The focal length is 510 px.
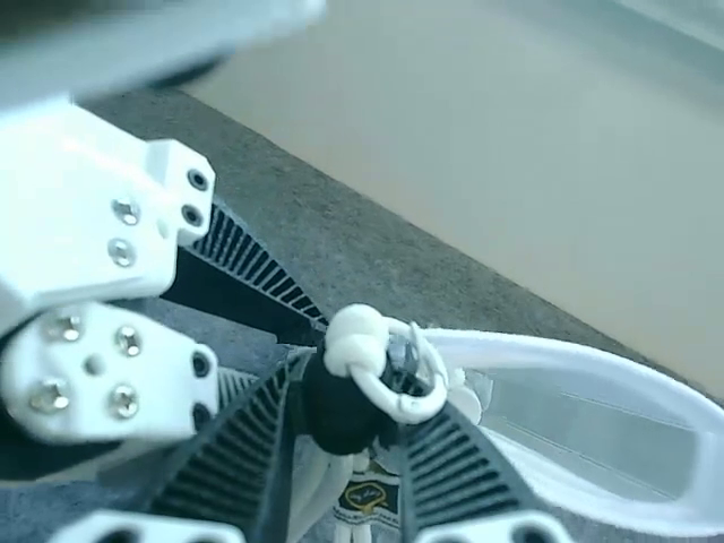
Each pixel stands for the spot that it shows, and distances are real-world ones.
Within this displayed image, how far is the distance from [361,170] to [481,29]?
0.176 m

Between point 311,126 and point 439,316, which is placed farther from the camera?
point 311,126

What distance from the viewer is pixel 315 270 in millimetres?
414

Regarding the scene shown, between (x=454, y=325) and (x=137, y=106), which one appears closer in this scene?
(x=454, y=325)

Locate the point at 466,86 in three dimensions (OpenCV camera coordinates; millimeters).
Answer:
(80, -162, 447)

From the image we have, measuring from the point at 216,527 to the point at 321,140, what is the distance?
493 mm

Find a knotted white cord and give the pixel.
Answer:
[360, 337]

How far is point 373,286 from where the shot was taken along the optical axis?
42.5 centimetres

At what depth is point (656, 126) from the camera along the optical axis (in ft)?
1.304

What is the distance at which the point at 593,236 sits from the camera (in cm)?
45.7

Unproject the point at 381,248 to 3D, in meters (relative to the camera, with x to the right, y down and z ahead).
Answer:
(0.006, -0.022, 0.477)

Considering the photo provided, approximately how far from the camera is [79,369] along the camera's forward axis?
0.080 metres

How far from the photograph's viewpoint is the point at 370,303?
407mm

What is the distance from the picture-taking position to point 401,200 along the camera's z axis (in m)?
0.525

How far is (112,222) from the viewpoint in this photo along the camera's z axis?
92 mm

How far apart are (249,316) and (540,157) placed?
1.214 feet

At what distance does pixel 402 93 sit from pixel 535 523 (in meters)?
0.450

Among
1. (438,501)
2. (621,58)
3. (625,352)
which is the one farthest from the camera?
(625,352)
